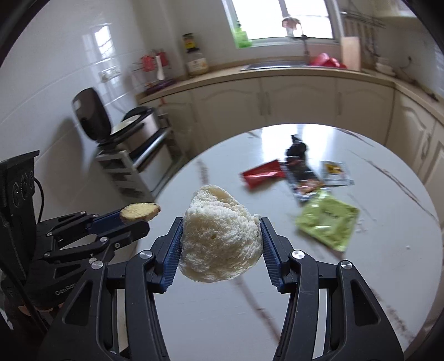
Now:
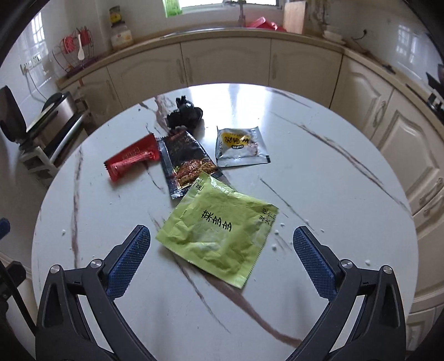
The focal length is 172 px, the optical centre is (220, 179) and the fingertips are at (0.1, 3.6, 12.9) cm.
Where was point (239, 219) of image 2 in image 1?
[341, 214]
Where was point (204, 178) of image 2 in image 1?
[319, 190]
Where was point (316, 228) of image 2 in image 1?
[379, 223]
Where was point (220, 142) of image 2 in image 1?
[323, 169]
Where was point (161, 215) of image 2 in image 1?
[293, 211]
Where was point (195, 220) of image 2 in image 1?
[318, 213]
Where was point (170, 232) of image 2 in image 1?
[302, 220]
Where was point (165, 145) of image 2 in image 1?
[288, 168]
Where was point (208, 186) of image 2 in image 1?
[322, 195]
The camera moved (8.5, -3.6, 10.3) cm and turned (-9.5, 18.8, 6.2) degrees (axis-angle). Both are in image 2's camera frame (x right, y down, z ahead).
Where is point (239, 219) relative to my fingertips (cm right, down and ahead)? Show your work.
In image 1: (341, 214)
Lens distortion: too large to triangulate
Estimated depth ~ 14.3 cm
Right of the camera ~ 1.7 cm
Down from the camera ~ 3.5 cm
From the fingertips = (right, down, depth) - fingertips = (1.7, 3.5, 14.3) - (0.1, 3.6, 12.9) = (1.6, -0.1, 1.4) cm
If I closed now, would that point be between the fingertips? maybe
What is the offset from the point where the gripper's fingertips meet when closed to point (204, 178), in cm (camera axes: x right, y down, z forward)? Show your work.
In image 1: (319, 190)
Lens distortion: too large to triangulate
Estimated depth ~ 16.7 cm
Right of the camera = (x - centre x) * depth / focal length = (204 - 220) * 16.7 / 172 = -1.6 cm
Down from the camera = (y - centre y) * depth / focal length = (178 - 179) * 16.7 / 172 = -0.1 cm
From the fingertips = (right, down, depth) - fingertips = (-1.6, -0.1, 16.7) - (0.1, 3.6, 12.9) = (-1.7, -3.7, 3.8) cm
If I closed now, would that point be between the fingertips? no
